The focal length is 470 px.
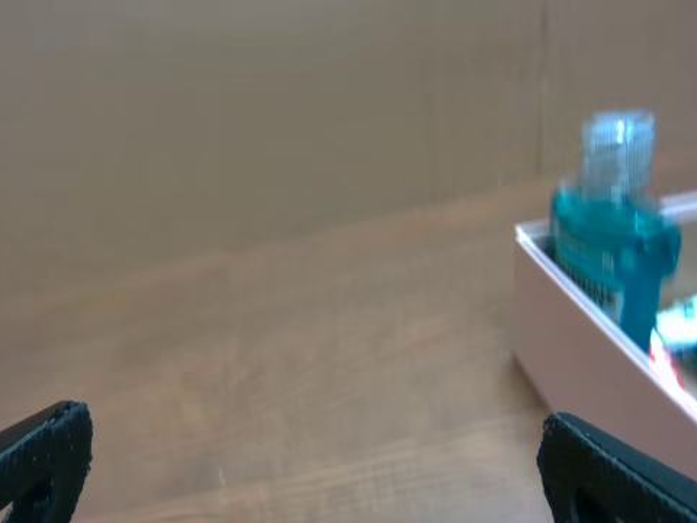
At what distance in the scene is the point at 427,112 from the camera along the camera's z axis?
1.906ft

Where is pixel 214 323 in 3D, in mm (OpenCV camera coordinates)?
(-133, 61, 458)

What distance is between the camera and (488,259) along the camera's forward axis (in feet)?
1.592

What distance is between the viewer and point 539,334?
30.3cm

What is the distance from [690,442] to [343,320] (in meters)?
0.283

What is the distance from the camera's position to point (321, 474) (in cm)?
29.1

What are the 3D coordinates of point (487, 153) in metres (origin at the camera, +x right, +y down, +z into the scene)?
(0.177, -0.139, 0.621)

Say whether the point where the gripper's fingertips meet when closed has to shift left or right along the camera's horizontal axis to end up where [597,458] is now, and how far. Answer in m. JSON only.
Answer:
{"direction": "right", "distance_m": 0.049}

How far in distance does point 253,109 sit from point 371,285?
245mm

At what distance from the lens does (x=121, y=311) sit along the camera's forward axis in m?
0.507

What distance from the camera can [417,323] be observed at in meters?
0.411

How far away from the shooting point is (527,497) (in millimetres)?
261

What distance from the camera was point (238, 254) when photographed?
583 millimetres

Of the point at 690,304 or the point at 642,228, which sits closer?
the point at 642,228

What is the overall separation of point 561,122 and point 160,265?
548mm

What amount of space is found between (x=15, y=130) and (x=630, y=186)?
0.572 metres

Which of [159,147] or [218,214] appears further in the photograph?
[218,214]

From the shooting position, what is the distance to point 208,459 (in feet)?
1.021

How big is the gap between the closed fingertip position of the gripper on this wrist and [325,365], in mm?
289

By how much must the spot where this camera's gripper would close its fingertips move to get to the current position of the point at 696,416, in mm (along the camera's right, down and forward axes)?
(131, 21, 80)

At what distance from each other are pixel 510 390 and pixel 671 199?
0.350 m

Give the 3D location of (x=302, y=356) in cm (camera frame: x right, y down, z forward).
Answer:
(-3.9, 8.0, 39.3)

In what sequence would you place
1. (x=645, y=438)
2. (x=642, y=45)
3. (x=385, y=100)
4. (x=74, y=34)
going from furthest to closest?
(x=642, y=45) > (x=385, y=100) > (x=74, y=34) > (x=645, y=438)

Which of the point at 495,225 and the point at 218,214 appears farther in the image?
the point at 218,214

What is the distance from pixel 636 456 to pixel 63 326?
1.826 ft

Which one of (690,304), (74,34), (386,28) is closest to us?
(690,304)

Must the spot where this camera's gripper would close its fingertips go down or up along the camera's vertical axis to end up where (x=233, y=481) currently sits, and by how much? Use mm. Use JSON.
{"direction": "down", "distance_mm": 106}
